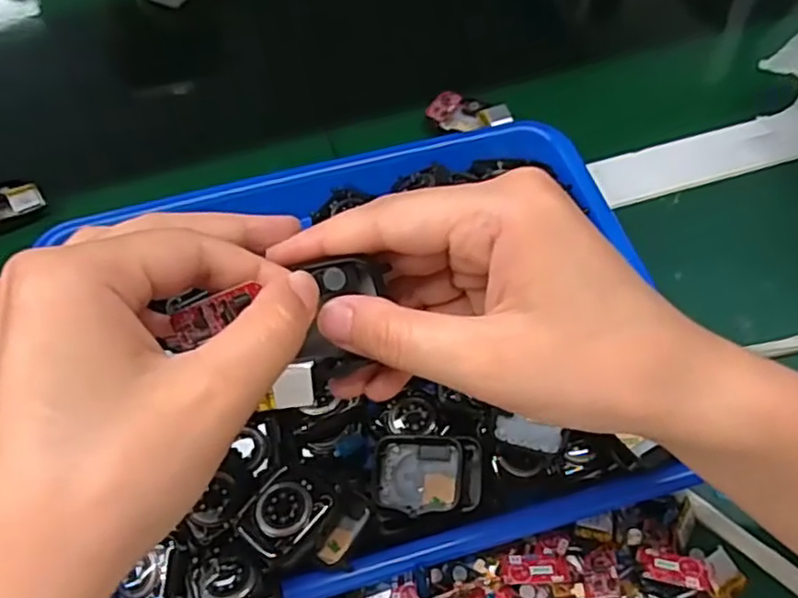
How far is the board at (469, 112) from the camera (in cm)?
47.5
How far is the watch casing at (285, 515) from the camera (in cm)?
30.1
